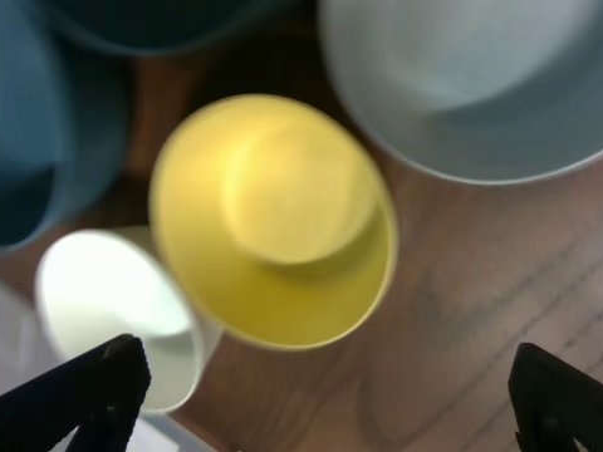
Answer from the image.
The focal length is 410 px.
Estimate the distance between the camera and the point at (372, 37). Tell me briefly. 18.3 cm.
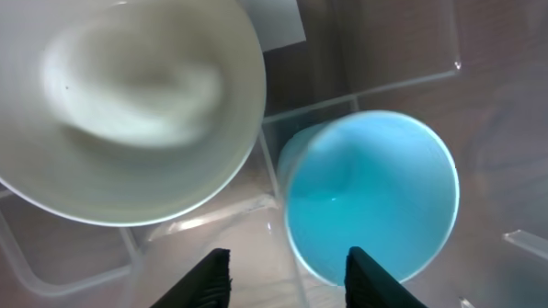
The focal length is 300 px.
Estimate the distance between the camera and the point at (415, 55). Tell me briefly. 20.7 cm.
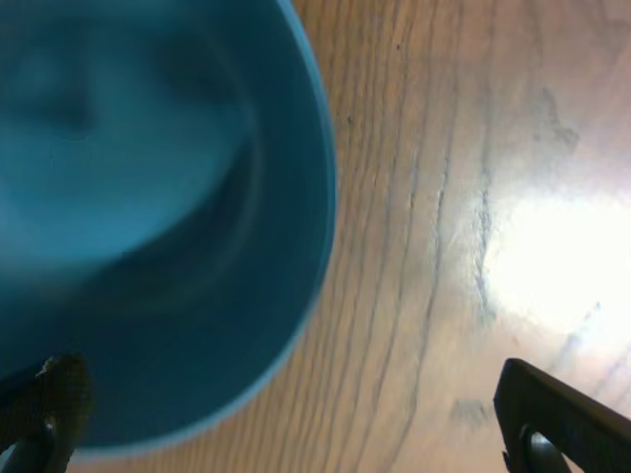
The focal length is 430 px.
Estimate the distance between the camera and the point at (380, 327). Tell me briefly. 18.4 cm.
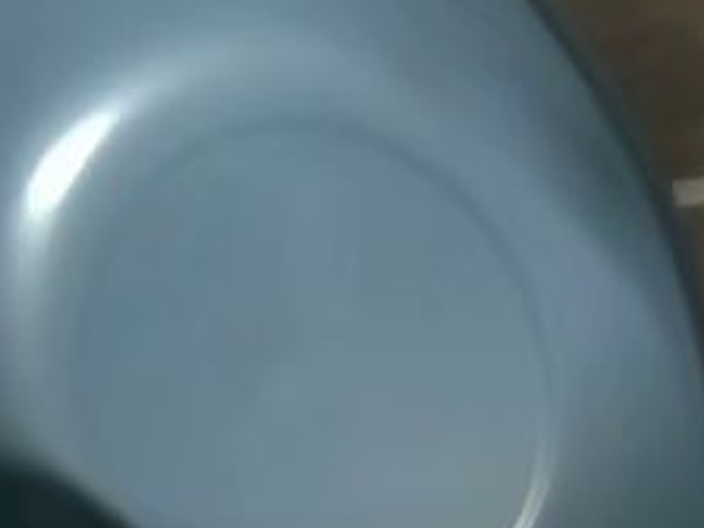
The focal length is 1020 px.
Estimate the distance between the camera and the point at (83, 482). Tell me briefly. 20.0 cm.
